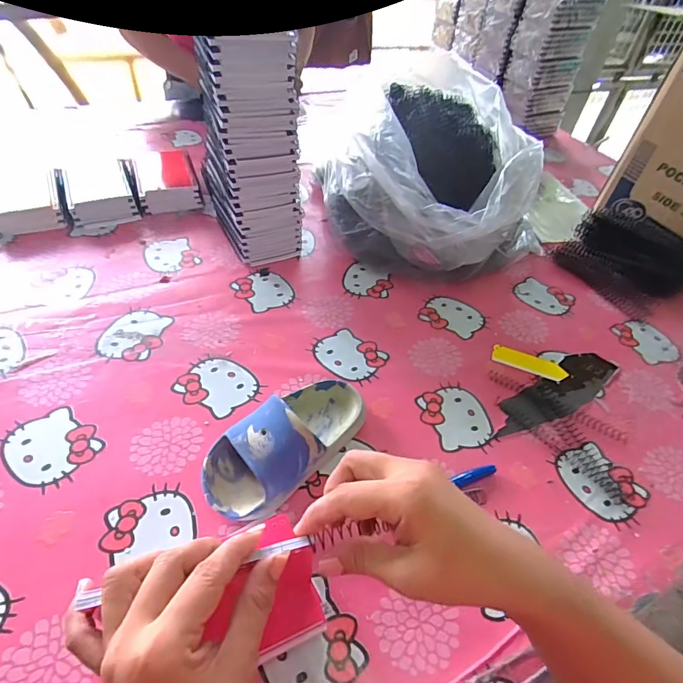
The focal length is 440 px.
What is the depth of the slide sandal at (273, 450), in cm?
41.6
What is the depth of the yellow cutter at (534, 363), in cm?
54.3
